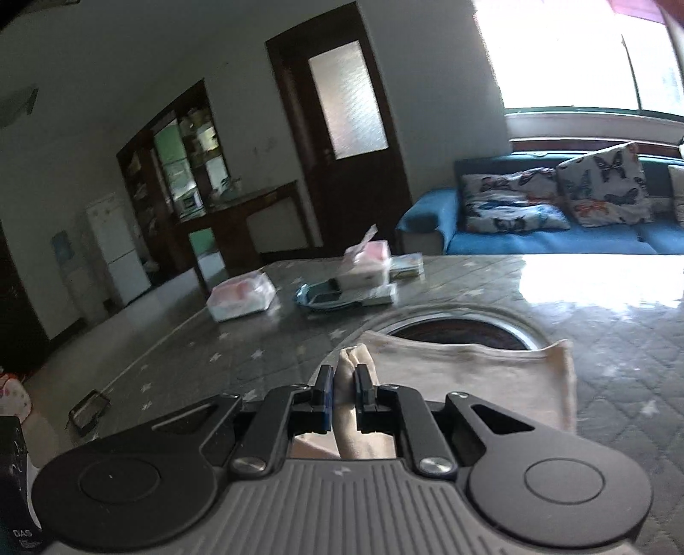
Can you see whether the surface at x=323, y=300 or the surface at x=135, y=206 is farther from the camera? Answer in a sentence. The surface at x=135, y=206 sits farther back.
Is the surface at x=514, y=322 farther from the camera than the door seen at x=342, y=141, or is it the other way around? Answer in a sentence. The door seen at x=342, y=141 is further away.
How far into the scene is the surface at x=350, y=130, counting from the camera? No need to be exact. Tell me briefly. About 244 cm.
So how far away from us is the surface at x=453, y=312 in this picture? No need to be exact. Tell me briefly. 45 cm or so.
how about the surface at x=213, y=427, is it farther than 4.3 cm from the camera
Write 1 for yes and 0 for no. 1
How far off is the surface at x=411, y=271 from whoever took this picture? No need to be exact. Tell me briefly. Looks like 59 cm.
